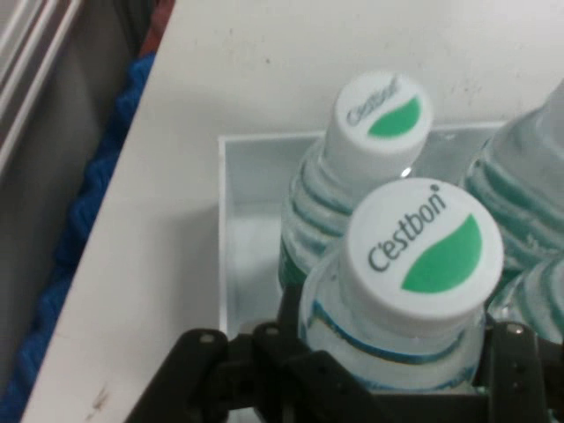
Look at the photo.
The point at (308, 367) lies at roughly 4.3 inches from the camera.
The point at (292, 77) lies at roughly 17.0 inches from the camera.
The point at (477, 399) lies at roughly 4.3 inches from the camera.
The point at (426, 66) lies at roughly 17.1 inches from the camera.
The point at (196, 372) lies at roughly 4.6 inches from the camera.
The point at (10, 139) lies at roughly 18.9 inches from the camera.
